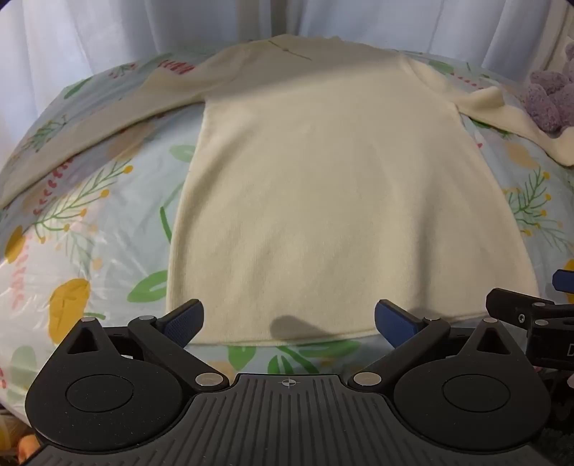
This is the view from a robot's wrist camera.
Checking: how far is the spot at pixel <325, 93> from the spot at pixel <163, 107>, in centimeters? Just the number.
23
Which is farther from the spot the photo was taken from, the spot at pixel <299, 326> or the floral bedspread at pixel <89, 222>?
floral bedspread at pixel <89, 222>
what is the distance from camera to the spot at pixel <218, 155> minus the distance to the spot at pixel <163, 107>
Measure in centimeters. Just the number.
-6
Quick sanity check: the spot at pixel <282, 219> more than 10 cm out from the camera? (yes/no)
yes
